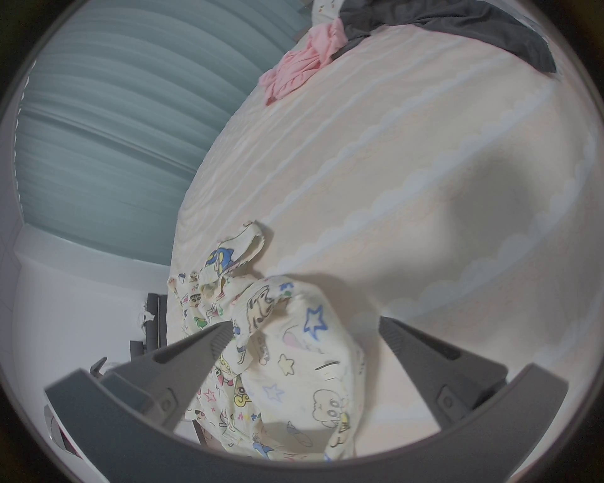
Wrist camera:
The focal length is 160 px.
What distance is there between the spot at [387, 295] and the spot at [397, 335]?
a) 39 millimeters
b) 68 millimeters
a
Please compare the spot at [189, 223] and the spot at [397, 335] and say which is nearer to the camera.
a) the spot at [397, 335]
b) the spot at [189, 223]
a
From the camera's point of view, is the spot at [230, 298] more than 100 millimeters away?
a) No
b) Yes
b
